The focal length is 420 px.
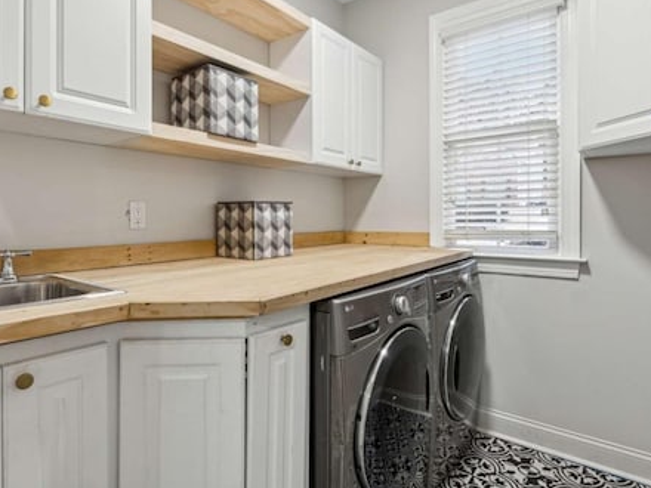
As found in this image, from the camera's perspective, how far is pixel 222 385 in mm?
1075

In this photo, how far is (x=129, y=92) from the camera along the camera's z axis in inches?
54.4

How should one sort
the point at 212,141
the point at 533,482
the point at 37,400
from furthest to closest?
the point at 533,482 → the point at 212,141 → the point at 37,400

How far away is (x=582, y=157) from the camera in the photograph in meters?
2.13

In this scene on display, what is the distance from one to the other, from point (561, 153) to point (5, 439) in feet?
8.10

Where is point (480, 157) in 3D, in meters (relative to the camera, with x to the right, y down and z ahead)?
(0.90, -0.51, 2.47)

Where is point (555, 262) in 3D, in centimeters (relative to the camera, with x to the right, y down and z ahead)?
(118, 9, 222)

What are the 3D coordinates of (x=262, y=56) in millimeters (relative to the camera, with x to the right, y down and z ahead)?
(-362, -1070, 2328)

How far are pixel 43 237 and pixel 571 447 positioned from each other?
260 cm

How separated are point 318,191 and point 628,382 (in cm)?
194

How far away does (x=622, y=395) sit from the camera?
82.8 inches

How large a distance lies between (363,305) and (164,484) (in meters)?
0.73

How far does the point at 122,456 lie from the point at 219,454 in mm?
238

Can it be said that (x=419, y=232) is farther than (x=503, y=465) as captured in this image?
Yes

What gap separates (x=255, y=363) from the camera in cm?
109

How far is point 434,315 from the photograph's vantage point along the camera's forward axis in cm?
178

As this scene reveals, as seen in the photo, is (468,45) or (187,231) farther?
(468,45)

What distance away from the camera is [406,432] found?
1560 millimetres

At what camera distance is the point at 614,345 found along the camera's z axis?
6.93ft

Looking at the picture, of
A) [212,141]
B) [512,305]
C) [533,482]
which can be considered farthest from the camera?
[512,305]

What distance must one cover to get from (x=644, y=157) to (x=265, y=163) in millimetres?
1813

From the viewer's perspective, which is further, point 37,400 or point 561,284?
point 561,284

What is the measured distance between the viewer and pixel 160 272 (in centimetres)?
155
